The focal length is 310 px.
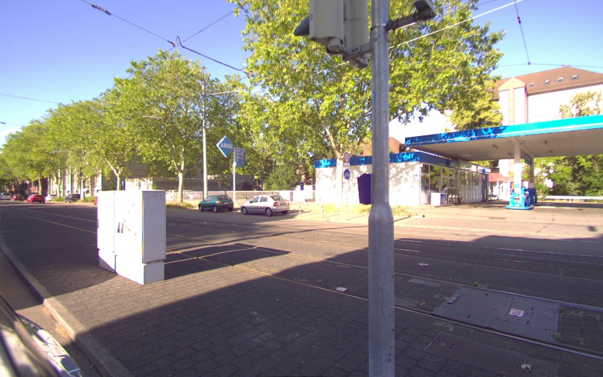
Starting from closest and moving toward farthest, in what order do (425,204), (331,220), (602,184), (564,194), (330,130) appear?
(331,220) < (330,130) < (425,204) < (602,184) < (564,194)

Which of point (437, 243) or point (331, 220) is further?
point (331, 220)

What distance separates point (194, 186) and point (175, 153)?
1518cm

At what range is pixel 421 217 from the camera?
57.0 ft

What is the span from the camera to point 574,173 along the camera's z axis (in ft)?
142

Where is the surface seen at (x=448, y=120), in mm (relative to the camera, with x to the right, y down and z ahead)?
(29088, -12445, 60236)

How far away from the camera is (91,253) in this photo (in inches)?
284

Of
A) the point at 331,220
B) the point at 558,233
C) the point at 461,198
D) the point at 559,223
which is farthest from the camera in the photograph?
the point at 461,198

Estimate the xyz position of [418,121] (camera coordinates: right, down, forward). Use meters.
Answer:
(7.99, -4.21, 20.54)

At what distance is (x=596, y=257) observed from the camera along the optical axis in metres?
6.29

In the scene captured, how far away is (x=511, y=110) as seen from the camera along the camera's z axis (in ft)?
162

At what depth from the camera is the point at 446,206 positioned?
2332 cm

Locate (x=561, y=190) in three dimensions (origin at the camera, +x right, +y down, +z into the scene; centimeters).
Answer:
(3614, 39, 4281)

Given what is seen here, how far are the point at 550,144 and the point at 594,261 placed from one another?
21.3 m

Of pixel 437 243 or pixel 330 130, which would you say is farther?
pixel 330 130

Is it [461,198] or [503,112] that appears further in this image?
[503,112]

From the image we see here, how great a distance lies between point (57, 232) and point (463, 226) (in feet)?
54.1

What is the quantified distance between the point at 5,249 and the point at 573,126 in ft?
81.4

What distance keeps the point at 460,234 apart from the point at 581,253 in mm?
3929

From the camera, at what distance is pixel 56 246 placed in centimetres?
842

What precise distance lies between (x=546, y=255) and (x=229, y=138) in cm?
3311

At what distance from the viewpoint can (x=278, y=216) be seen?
2145cm

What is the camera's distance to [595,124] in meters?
16.5
